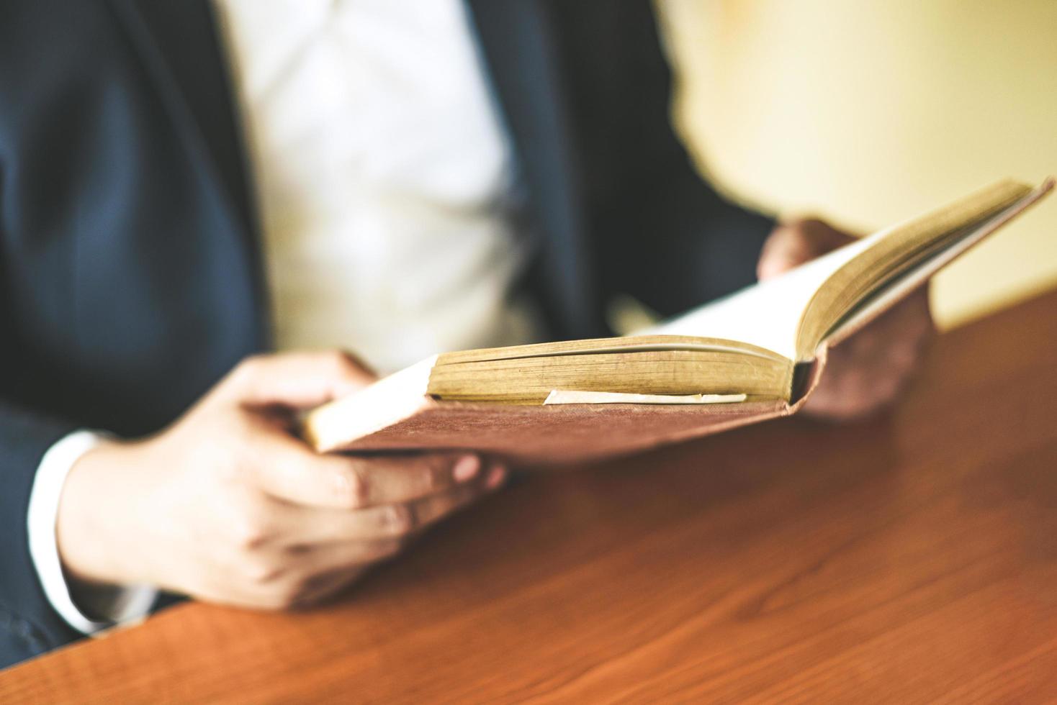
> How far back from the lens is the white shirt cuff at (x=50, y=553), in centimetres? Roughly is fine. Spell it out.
forty centimetres
